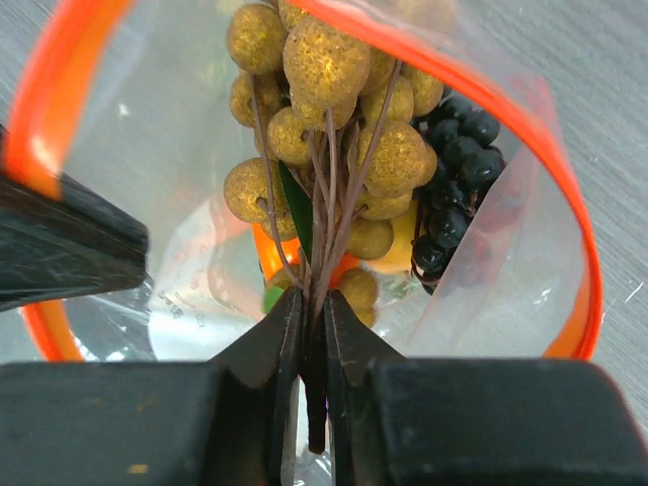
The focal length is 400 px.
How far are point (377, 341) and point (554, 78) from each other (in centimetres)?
26.8

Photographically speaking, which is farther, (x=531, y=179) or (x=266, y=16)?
(x=531, y=179)

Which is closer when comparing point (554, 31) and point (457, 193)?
point (457, 193)

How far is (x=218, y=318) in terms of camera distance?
1.182 feet

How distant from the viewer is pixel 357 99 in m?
0.145

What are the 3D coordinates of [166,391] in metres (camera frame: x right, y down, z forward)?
(-0.013, 0.012, 0.033)

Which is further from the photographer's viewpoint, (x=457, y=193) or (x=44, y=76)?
(x=457, y=193)

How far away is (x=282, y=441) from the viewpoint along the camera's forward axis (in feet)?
0.218

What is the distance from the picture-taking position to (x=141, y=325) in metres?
0.379

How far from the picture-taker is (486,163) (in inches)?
7.25

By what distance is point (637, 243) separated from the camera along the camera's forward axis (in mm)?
270

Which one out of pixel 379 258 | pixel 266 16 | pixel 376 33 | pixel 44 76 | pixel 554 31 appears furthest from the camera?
pixel 554 31

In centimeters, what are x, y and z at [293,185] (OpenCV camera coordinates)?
(-1.0, -2.3, 15.1)

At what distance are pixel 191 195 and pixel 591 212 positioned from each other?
311mm

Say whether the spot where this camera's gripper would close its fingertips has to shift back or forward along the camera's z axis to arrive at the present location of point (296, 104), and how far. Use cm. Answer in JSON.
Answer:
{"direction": "back", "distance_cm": 1.8}

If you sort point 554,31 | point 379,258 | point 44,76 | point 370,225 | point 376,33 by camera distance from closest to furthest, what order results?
point 44,76, point 376,33, point 370,225, point 379,258, point 554,31

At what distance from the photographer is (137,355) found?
385mm

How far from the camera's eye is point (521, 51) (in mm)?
271

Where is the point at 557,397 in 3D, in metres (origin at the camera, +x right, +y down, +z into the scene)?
(0.020, 0.012, 0.032)

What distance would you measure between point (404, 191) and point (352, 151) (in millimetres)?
27

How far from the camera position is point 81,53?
0.085 m

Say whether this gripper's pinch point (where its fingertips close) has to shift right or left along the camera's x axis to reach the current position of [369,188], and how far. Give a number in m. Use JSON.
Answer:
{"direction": "right", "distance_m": 0.021}

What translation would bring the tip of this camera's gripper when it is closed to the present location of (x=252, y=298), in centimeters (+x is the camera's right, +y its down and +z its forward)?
(-5.6, 2.7, 20.1)

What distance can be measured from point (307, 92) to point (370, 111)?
1.16 inches

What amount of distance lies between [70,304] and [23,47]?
0.812 feet

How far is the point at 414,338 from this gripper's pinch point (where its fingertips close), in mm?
173

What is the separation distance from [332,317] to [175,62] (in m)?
0.311
